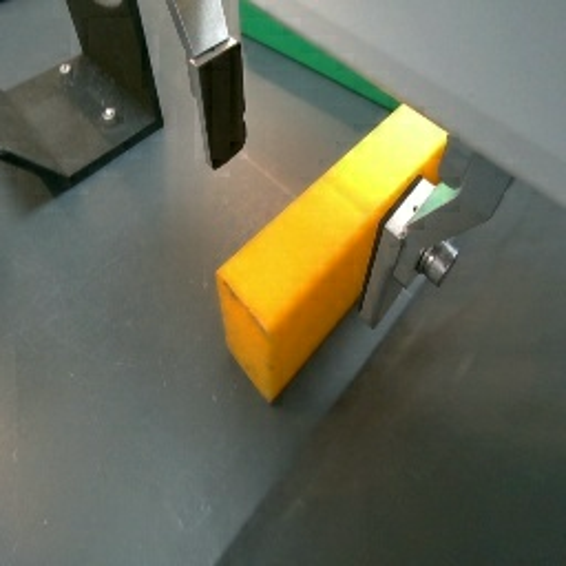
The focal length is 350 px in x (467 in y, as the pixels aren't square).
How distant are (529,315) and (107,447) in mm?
175

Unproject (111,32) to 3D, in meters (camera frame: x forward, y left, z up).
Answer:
(0.250, 0.121, 0.138)

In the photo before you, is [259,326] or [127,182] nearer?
[259,326]

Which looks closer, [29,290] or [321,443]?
[321,443]

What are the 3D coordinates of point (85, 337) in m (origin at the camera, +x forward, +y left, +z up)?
(0.182, 0.101, -0.022)

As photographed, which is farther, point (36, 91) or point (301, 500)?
point (36, 91)

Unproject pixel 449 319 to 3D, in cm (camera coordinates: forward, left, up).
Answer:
(14.7, -7.4, -1.2)

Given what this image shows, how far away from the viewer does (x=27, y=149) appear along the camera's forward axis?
8.70 inches

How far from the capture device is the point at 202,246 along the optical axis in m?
0.211

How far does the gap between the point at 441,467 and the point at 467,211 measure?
5.4cm

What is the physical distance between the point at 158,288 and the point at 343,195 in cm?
11.0

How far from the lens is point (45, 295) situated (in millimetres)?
195

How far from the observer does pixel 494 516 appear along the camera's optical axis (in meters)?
0.078

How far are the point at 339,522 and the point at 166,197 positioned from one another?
0.608 ft

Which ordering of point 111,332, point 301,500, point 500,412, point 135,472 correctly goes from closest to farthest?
point 500,412 → point 301,500 → point 135,472 → point 111,332

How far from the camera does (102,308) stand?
19.0cm

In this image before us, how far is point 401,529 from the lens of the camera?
0.296 feet

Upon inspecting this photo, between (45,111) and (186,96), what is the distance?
0.110 m

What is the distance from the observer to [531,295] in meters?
0.125

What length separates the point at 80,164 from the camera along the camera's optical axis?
9.40 inches

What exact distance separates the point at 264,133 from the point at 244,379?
0.154 m

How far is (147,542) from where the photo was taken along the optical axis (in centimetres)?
13.7

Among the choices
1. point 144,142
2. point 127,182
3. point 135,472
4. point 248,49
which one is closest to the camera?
point 135,472
